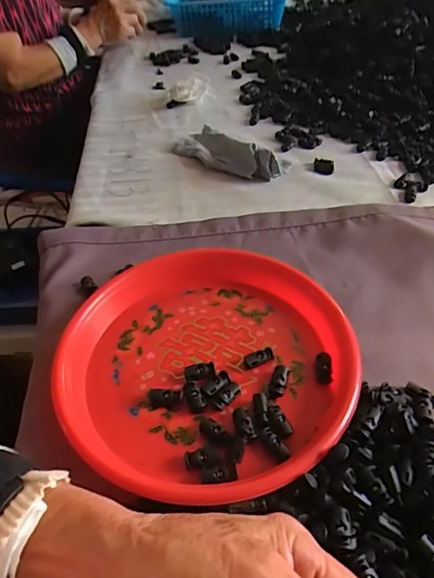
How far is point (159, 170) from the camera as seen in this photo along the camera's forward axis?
0.67 metres

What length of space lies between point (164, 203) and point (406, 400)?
0.39 m

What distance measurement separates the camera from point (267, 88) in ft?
2.69

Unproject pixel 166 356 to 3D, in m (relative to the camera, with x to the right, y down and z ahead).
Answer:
(-0.047, 0.063, 0.422)

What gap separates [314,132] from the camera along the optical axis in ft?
2.34

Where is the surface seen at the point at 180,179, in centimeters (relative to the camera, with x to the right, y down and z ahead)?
(-5.2, -15.5, 64.2)

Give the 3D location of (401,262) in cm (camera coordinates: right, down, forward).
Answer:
(19.5, -2.8, 47.8)

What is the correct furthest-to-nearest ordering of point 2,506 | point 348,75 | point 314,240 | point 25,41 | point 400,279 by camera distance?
point 25,41, point 348,75, point 314,240, point 400,279, point 2,506

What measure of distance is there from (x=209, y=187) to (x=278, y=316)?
0.853 ft

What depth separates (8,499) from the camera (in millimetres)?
212

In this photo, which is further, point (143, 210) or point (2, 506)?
point (143, 210)

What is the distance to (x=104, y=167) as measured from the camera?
676 millimetres

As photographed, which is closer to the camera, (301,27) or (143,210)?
(143,210)

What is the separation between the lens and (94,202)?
1.995ft

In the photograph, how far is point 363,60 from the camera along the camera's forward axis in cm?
77.4

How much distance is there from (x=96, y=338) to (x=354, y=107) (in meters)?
0.56

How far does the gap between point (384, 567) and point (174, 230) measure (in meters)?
0.40

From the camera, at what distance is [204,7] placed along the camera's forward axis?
105.7 centimetres

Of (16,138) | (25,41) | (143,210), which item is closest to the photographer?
(143,210)

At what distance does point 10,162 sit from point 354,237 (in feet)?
2.95

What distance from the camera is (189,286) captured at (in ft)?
1.57

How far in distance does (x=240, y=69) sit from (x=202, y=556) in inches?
37.39

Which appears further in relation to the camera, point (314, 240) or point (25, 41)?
point (25, 41)
